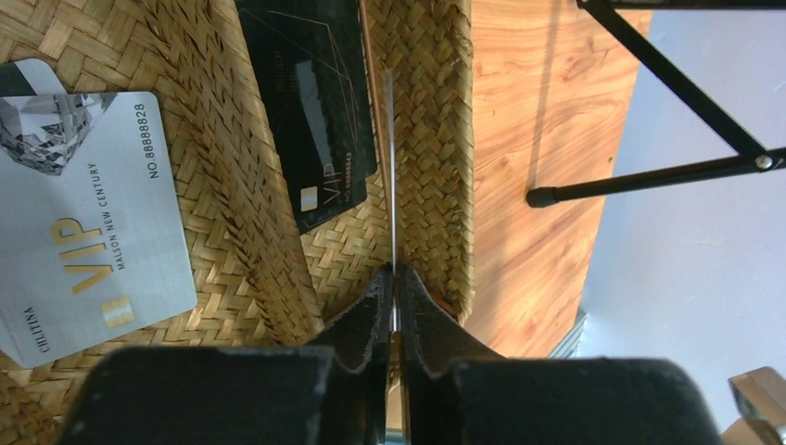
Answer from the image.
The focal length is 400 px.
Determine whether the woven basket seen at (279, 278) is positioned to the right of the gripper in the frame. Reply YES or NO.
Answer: NO
